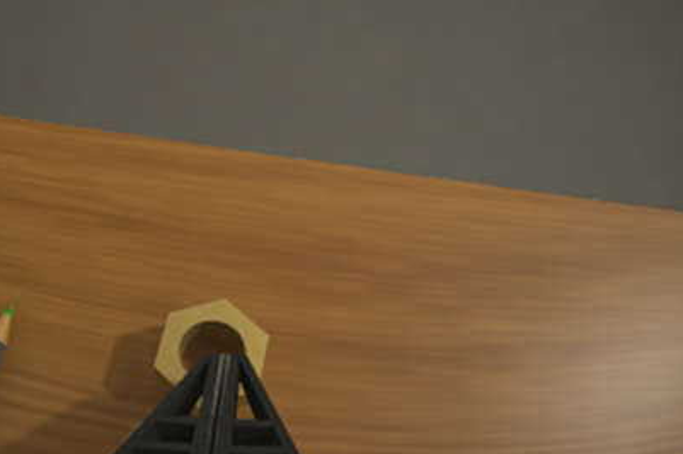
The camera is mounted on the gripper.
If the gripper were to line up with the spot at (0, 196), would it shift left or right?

Left.

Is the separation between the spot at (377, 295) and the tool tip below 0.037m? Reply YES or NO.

NO.

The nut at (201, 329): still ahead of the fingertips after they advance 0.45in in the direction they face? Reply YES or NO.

YES.

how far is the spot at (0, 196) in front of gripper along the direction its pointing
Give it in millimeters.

54mm.

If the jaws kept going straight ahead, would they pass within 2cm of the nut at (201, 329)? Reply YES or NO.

YES.

